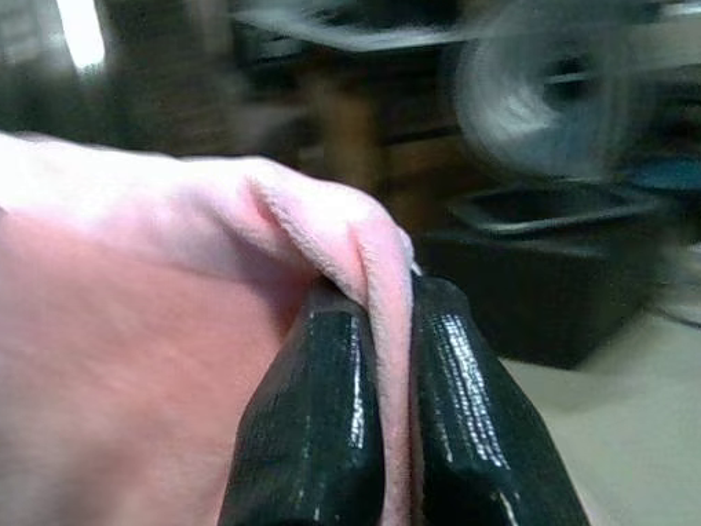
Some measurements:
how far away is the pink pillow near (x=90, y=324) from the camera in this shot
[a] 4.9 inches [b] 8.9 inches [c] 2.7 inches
[a] 4.9 inches
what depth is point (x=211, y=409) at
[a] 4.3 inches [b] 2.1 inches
[a] 4.3 inches
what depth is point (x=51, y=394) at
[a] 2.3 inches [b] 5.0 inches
[b] 5.0 inches
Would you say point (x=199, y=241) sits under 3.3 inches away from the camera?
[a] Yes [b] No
[b] No
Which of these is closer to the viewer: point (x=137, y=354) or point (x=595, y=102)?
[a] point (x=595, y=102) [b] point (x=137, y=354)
[b] point (x=137, y=354)
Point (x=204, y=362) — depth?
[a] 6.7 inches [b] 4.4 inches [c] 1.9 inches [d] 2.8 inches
[b] 4.4 inches
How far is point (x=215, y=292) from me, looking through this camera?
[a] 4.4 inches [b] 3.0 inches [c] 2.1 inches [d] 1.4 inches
[a] 4.4 inches
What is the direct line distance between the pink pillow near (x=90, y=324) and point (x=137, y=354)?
0.7 inches
